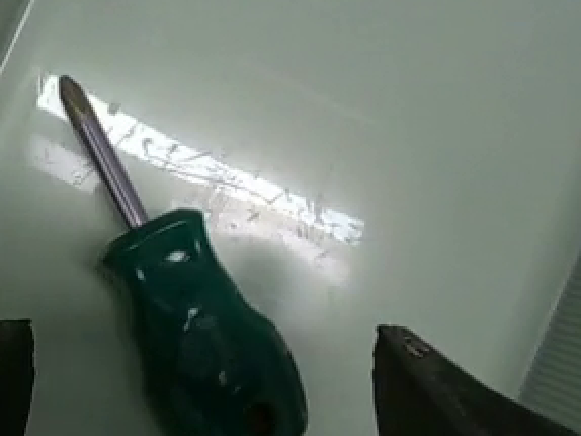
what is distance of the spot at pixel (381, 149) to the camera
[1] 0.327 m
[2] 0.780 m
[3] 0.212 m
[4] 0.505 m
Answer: 3
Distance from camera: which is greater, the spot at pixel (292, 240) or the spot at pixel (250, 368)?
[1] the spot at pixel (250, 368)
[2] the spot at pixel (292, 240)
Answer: 2
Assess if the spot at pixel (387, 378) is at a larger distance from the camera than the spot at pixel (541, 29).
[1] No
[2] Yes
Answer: 1
